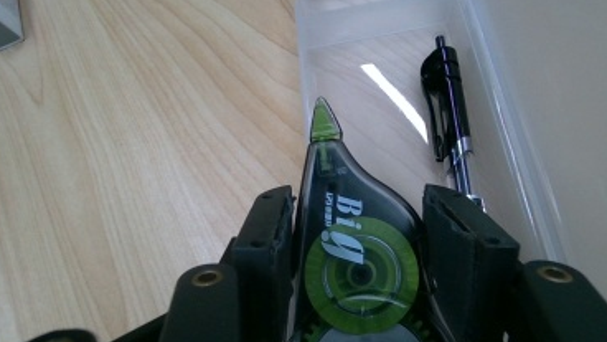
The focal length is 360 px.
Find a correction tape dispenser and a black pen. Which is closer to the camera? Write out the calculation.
Correction tape dispenser: at (348, 238), depth ≈ 8.6 cm
Black pen: at (446, 96), depth ≈ 14.4 cm
Depths: 8.6 < 14.4
Closer: correction tape dispenser
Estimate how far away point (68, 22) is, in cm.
20.9
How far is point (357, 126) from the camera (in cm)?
15.6
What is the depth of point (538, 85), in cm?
15.0
